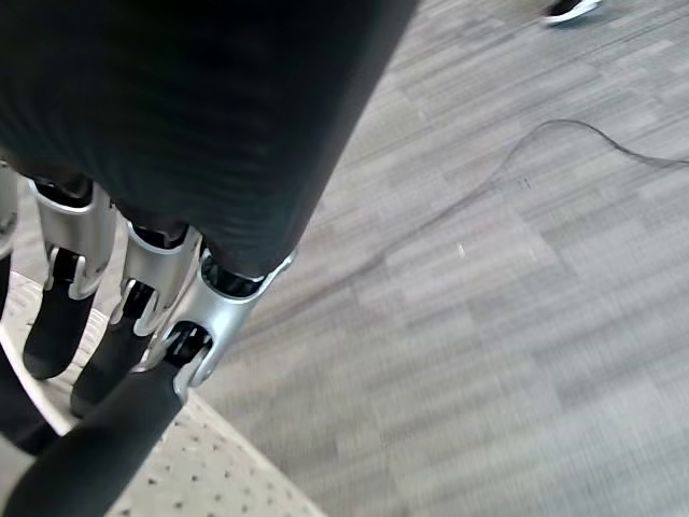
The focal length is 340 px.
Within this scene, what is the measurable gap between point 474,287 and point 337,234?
387 mm

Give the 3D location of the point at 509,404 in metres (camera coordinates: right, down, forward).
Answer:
(0.279, 0.199, 0.527)

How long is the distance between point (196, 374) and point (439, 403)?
54.2 cm

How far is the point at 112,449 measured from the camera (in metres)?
0.081

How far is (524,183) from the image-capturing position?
27.40 inches

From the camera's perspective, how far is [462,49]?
0.847m

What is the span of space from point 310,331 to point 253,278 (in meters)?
0.680

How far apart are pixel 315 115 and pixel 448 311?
24.73 inches

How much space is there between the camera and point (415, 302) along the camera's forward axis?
670 millimetres

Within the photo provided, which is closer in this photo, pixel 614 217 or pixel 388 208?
pixel 614 217

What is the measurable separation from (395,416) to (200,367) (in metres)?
0.539

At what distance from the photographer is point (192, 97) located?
0.045m

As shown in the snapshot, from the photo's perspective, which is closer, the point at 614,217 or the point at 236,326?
the point at 236,326

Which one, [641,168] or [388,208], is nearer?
[641,168]

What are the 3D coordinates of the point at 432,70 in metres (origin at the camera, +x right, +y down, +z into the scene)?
(0.264, -0.521, 0.870)

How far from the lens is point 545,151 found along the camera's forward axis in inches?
27.51

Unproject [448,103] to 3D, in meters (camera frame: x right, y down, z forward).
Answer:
(0.292, -0.417, 0.833)

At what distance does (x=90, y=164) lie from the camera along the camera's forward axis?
0.059 metres

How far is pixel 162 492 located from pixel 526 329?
589 mm

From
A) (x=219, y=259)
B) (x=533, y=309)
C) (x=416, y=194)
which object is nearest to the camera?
(x=219, y=259)

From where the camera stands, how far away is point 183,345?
9.6cm

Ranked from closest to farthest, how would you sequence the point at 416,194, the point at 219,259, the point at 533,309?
the point at 219,259
the point at 533,309
the point at 416,194

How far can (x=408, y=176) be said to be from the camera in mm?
846
